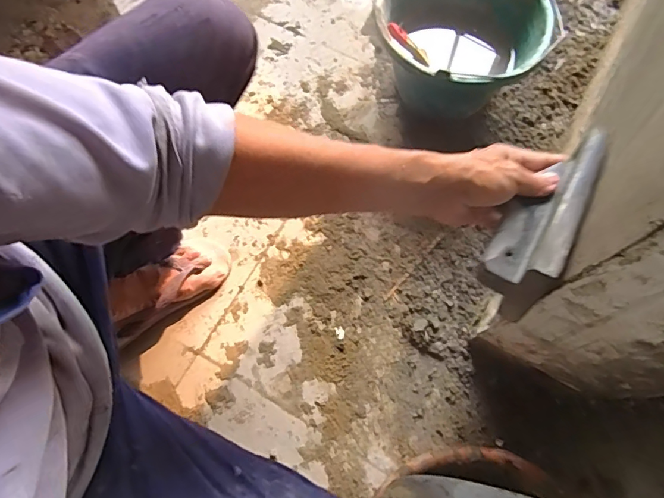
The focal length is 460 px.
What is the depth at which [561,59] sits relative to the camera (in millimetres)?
836

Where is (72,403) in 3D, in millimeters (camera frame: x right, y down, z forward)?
(-185, 109, 343)

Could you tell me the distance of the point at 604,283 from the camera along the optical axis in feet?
1.04

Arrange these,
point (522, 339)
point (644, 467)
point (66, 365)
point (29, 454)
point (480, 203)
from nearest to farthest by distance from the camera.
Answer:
point (29, 454) < point (66, 365) < point (480, 203) < point (522, 339) < point (644, 467)

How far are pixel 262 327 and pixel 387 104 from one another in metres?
0.46

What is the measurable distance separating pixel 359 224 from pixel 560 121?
40.9 centimetres

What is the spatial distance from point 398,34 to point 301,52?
26.0 cm

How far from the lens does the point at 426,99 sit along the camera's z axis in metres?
0.83

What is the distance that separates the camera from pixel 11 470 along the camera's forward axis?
24.6 cm

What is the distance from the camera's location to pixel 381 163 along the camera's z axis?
36.4 cm

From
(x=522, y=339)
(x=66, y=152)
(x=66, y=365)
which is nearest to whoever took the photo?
(x=66, y=152)

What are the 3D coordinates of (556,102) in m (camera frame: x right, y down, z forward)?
(0.411, -0.268, 0.814)

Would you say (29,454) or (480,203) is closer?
(29,454)

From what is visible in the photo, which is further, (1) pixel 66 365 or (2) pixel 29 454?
(1) pixel 66 365

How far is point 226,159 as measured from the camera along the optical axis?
1.032 ft

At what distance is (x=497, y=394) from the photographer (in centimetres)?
66.8

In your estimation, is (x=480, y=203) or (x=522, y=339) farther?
(x=522, y=339)

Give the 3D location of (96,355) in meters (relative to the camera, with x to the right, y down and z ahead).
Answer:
(-0.189, 0.084, 0.383)

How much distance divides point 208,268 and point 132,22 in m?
0.40

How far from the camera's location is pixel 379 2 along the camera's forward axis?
695 millimetres

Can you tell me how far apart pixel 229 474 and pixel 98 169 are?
0.972ft

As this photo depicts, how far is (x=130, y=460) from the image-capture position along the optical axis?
0.40 meters

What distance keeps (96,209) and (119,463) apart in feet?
0.80
